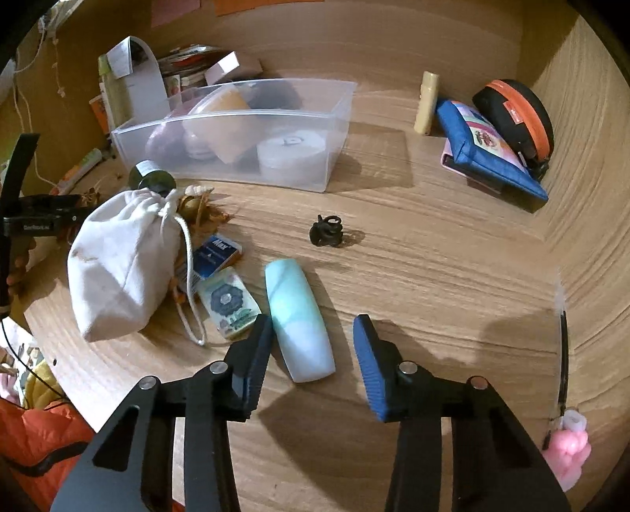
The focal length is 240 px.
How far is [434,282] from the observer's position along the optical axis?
14.6 cm

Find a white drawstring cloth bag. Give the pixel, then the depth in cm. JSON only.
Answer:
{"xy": [121, 268], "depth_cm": 10.0}

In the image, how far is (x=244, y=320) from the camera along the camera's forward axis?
0.121 meters

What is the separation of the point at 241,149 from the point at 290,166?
45mm

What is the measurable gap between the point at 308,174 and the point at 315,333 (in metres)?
0.133

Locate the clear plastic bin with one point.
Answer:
[252, 157]

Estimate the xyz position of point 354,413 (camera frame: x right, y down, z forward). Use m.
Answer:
(0.021, 0.072, 0.099)

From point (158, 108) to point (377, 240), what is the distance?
32.4cm

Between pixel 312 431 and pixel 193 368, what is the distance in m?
0.070

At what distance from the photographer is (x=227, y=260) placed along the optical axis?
15.0cm

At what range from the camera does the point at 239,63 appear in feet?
0.883

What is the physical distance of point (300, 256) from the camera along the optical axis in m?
0.160

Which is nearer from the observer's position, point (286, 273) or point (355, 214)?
point (286, 273)

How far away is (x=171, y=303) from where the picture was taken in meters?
0.136

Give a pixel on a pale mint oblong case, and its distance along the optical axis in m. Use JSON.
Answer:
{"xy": [299, 319], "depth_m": 0.115}

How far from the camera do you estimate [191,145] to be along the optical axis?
0.189 meters

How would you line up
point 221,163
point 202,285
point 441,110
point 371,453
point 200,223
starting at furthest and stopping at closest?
1. point 441,110
2. point 221,163
3. point 200,223
4. point 202,285
5. point 371,453

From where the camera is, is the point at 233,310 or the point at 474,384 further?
the point at 233,310

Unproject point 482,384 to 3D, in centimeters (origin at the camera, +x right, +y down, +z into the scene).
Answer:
(5.9, 4.2, 6.1)

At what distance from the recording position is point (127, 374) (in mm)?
104
